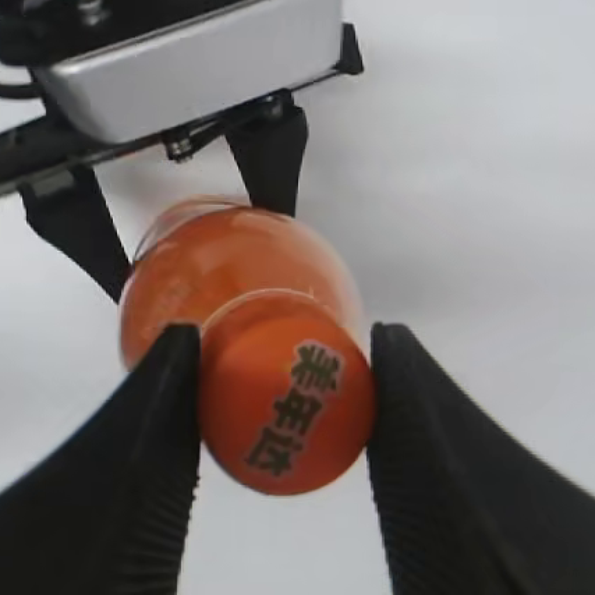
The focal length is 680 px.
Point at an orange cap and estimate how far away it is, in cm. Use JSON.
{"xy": [286, 400], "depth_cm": 10.4}
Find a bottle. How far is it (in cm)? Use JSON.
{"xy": [237, 271], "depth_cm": 14.0}
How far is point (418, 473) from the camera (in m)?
0.083
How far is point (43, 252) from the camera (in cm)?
32.7
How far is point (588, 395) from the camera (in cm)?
38.0
